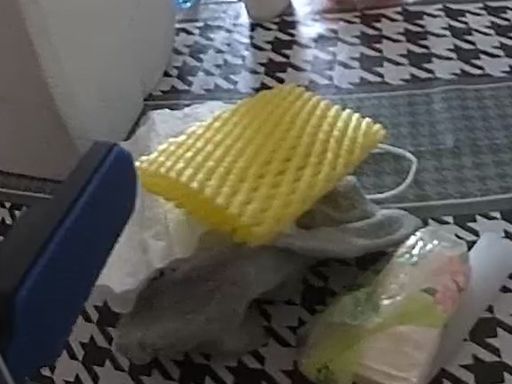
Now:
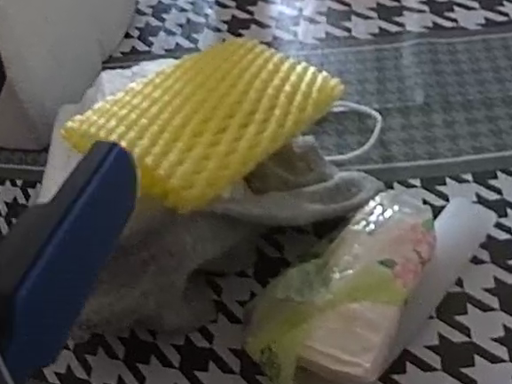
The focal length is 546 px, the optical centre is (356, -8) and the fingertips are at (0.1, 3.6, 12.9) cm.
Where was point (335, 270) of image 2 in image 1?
[384, 297]
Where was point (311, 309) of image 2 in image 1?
[362, 331]
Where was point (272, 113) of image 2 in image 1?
[325, 156]
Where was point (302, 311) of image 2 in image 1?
[354, 333]
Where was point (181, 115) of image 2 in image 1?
[244, 158]
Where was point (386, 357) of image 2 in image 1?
[427, 375]
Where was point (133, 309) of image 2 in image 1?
[197, 334]
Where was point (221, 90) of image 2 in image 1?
[277, 135]
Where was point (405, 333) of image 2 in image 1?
[444, 353]
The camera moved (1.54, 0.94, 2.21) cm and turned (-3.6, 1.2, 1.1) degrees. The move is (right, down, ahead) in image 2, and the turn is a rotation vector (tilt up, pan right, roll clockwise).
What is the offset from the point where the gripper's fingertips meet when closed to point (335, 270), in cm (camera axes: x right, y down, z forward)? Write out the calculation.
Same point in image 1: (384, 297)
Lens distortion: too large to triangulate
Depth ≈ 16.6 cm
Right of the camera ≈ -0.7 cm
Down from the camera ≈ 9.4 cm
Offset = (right, down, depth) - fingertips = (-0.7, 9.4, 16.6) - (0.1, 3.6, 12.9) = (-0.8, 5.8, 3.7) cm
Between the fingers? no
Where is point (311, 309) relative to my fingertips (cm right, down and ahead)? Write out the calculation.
Same point in image 1: (362, 331)
Lens distortion: too large to triangulate
Depth ≈ 15.0 cm
Right of the camera ≈ -1.4 cm
Down from the camera ≈ 10.0 cm
Offset = (right, down, depth) - fingertips = (-1.4, 10.0, 15.0) - (0.1, 3.6, 12.9) = (-1.5, 6.4, 2.1) cm
Between the fingers? no
